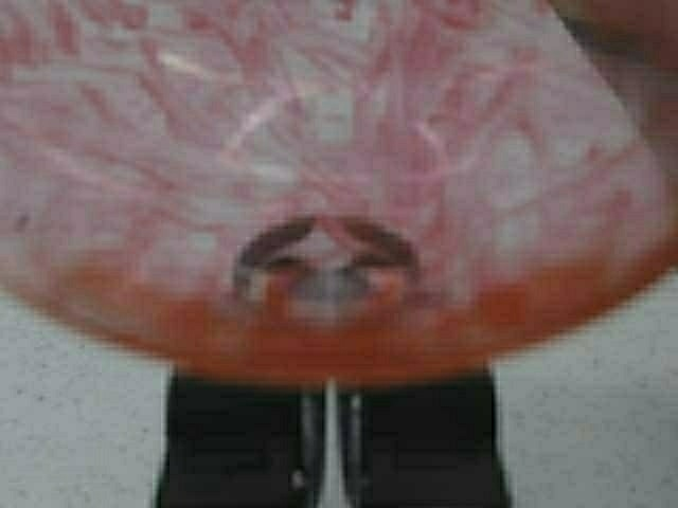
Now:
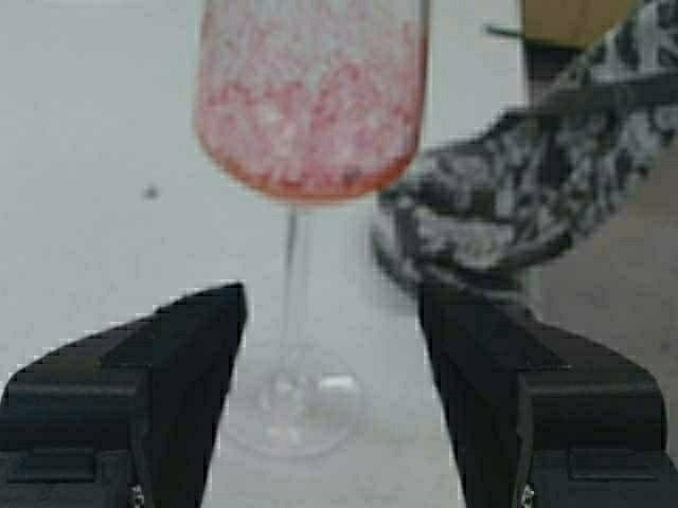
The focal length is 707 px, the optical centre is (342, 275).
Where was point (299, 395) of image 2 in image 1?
out of view
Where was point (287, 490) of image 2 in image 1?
out of view
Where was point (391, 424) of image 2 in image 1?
out of view
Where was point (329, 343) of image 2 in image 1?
out of view
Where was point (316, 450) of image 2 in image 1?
out of view
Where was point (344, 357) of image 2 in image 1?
out of view
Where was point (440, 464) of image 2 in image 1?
out of view
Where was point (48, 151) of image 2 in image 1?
out of view
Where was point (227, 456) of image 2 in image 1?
out of view
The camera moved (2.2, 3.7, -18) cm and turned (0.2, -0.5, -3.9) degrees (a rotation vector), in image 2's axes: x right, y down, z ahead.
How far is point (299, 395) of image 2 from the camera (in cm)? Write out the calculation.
Match in image 1: out of view, so can't triangulate
Estimated depth ≈ 31.2 cm
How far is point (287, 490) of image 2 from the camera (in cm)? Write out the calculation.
Match in image 1: out of view, so can't triangulate
Estimated depth ≈ 27.3 cm
